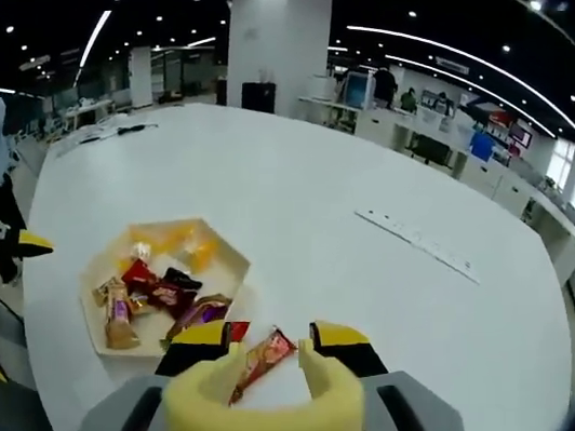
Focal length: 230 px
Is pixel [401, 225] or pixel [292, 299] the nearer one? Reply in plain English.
When pixel [401, 225] and pixel [292, 299] are compared by distance to the camera, the closer is pixel [292, 299].

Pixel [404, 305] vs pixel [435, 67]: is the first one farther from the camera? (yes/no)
no

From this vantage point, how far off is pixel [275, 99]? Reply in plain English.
In this image, the depth of pixel [275, 99] is roughly 256.5 centimetres.

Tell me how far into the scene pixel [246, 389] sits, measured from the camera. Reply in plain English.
Pixel [246, 389] has a depth from the camera of 16.2 centimetres.

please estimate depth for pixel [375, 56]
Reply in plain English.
Along the camera's viewing axis, pixel [375, 56] is 486.4 centimetres out.

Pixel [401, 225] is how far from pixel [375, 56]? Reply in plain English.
Taking depth into account, pixel [375, 56] and pixel [401, 225] are 667.7 centimetres apart.

